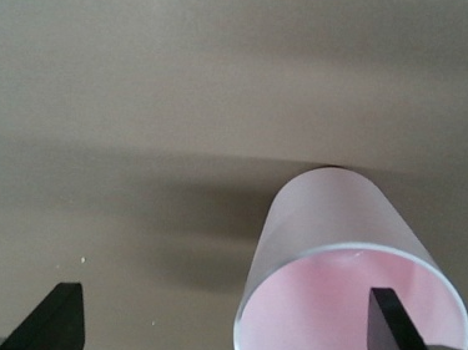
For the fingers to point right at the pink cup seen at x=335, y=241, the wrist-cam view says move up.
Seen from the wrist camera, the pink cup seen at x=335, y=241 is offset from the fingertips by 35 millimeters to the right.
